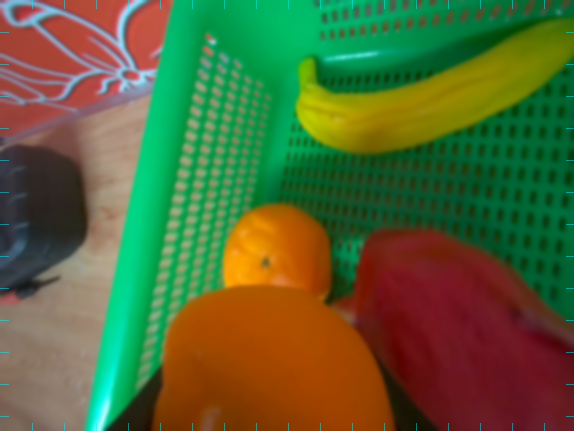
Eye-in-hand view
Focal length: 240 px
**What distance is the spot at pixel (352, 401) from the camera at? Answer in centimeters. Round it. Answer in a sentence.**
The depth is 6 cm.

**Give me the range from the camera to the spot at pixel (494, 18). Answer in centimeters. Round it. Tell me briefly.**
Maybe 15 cm.

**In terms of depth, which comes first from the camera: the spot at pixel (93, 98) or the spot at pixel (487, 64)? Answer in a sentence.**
That's the spot at pixel (487, 64).

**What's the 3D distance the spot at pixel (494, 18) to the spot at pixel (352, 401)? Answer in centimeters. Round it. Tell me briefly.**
About 20 cm, straight-line.

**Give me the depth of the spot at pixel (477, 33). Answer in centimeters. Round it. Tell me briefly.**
Maybe 15 cm.

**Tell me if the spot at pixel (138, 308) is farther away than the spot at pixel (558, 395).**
yes

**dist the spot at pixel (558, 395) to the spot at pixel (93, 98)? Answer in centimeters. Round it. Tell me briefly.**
Straight line: 50 cm.

